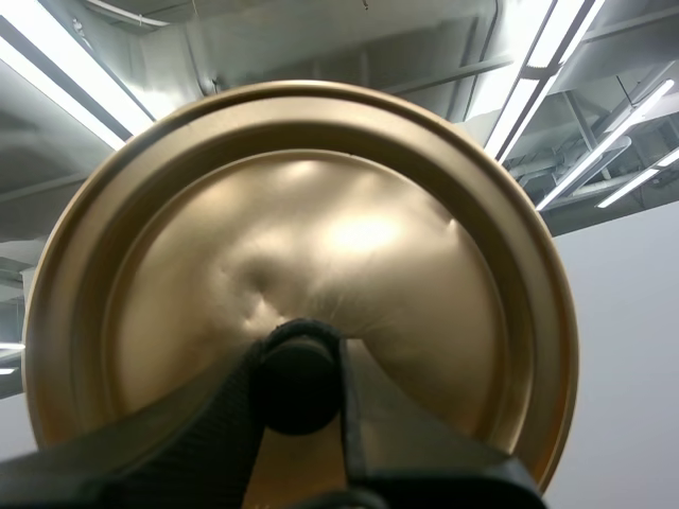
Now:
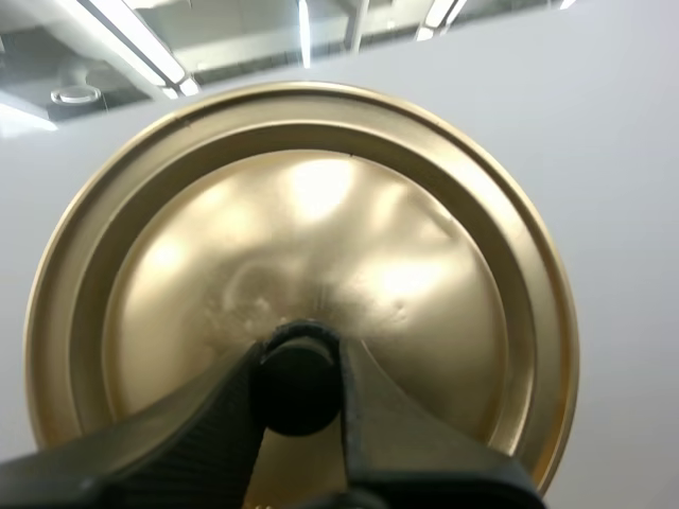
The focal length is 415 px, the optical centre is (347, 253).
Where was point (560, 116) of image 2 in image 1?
[632, 338]
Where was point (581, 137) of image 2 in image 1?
[659, 357]
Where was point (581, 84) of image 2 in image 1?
[647, 308]
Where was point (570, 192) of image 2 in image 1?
[661, 414]
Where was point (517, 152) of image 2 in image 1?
[595, 375]
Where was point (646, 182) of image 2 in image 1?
out of view
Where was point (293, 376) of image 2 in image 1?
moved
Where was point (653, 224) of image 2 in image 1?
out of view
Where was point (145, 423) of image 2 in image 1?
on the gripper
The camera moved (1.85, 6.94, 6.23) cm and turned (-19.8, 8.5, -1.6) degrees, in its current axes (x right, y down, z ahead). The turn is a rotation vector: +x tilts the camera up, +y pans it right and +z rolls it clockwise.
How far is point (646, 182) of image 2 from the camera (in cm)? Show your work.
Match in image 1: out of view, so can't triangulate
Estimated depth ≈ 38.8 cm
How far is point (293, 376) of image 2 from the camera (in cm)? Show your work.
Match in image 1: it moved, so can't triangulate
Estimated depth ≈ 11.1 cm
